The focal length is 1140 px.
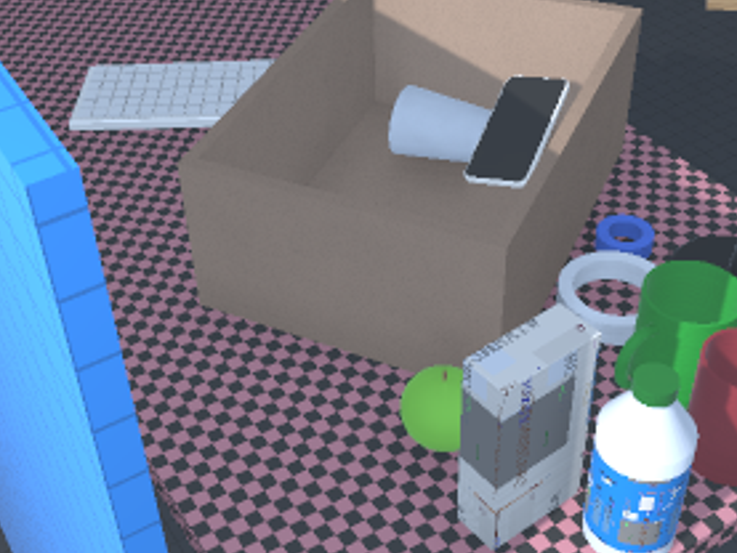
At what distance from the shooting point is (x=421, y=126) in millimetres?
1215

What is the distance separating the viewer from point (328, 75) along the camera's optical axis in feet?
3.969

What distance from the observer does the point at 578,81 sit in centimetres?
122.8

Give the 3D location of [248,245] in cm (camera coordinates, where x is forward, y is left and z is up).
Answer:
(101.7, 11.0, 2.9)

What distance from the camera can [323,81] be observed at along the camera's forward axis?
3.939 ft

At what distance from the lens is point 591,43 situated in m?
1.194

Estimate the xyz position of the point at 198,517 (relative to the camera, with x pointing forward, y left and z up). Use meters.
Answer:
(0.915, 0.139, -0.192)

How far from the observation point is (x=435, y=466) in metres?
0.952

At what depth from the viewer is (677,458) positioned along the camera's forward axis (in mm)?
806

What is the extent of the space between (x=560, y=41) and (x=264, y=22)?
18.38 inches

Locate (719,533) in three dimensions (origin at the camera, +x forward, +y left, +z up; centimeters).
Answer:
(91.4, -26.3, -19.4)

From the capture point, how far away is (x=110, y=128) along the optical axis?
1.331m

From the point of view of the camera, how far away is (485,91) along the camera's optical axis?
1284 millimetres

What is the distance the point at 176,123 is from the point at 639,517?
0.729m
